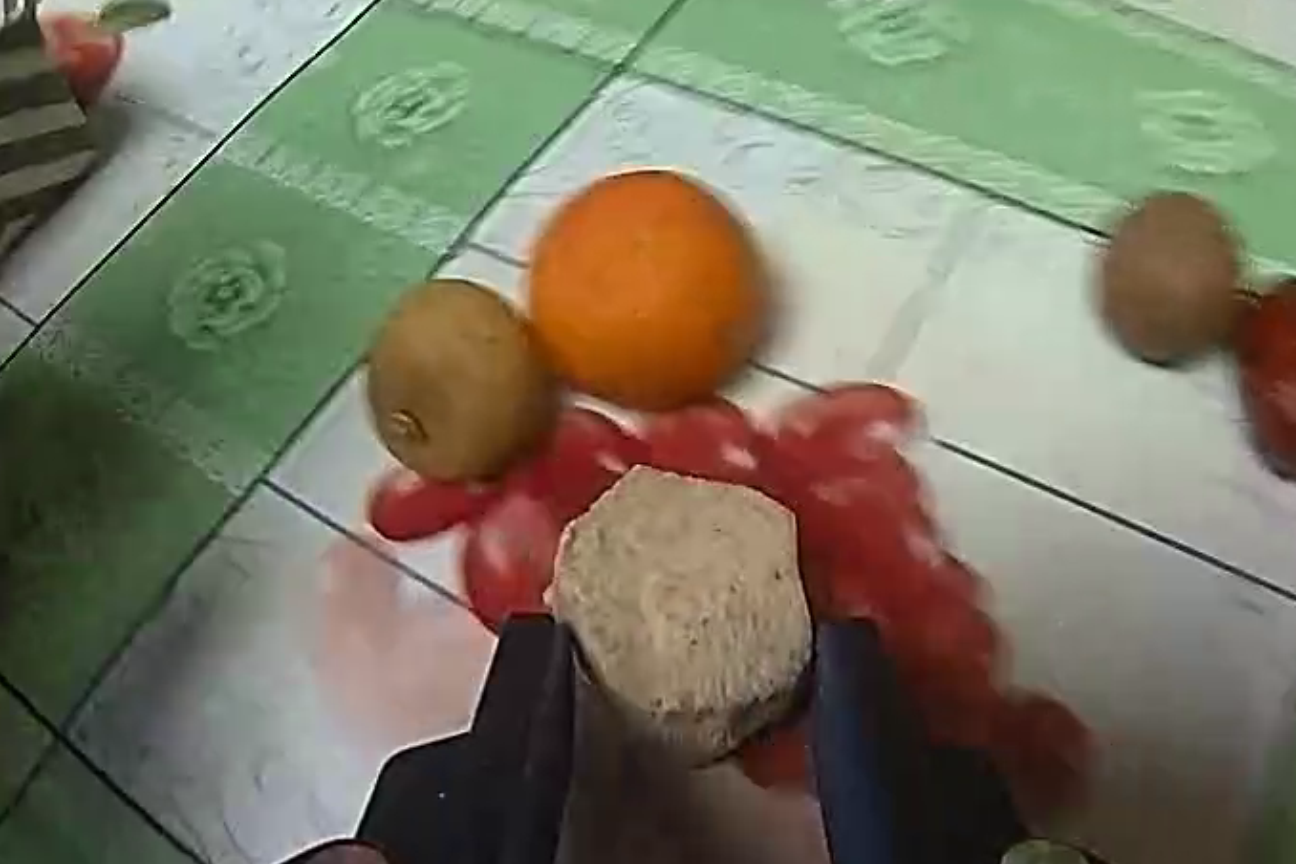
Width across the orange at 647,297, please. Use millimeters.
29
